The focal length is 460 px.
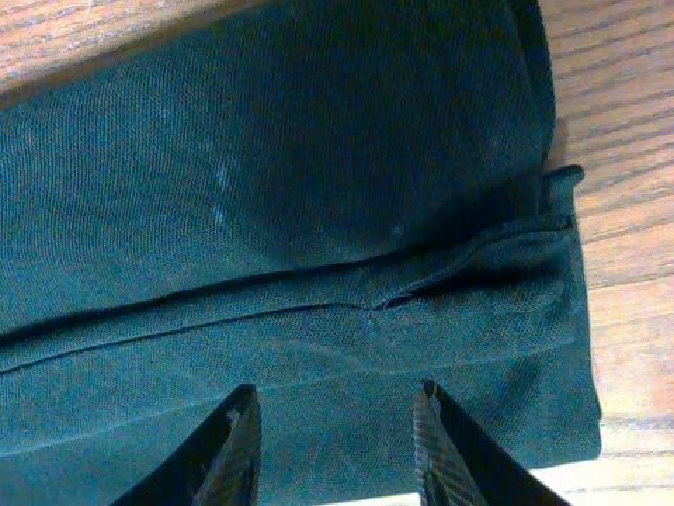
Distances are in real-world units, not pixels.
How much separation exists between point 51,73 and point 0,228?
0.048 metres

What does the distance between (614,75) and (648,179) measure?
0.104ft

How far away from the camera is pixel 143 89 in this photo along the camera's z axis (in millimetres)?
117

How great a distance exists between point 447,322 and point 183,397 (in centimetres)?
9.6

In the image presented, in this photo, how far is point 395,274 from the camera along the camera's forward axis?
0.135 metres

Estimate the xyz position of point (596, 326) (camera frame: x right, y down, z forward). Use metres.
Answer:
(0.084, 0.024, 0.148)

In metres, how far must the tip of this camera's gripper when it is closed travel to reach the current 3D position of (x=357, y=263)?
0.052

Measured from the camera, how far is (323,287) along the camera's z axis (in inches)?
5.46

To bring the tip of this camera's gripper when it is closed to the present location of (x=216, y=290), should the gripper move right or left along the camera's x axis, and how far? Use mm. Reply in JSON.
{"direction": "left", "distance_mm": 36}

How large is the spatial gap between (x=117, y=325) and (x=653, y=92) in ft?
0.560

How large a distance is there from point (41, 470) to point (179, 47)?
0.172 metres

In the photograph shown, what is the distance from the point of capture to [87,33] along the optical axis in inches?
4.55

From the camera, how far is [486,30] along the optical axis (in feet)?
0.356

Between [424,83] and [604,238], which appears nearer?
[424,83]

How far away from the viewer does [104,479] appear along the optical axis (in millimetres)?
181

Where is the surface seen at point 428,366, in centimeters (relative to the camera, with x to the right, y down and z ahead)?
(3.0, 3.7, 14.8)

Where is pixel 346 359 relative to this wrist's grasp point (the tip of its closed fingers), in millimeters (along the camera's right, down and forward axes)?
(4, 0, 53)

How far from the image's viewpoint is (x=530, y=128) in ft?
0.380

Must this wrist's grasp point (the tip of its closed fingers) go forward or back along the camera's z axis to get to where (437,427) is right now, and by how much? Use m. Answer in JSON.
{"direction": "back", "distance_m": 0.020}

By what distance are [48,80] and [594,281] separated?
168 mm

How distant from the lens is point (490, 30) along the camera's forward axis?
0.356 ft

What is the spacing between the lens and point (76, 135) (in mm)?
122

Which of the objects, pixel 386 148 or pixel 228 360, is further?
pixel 228 360

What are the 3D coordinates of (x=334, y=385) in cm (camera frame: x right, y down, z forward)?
(-0.1, 4.6, 15.8)
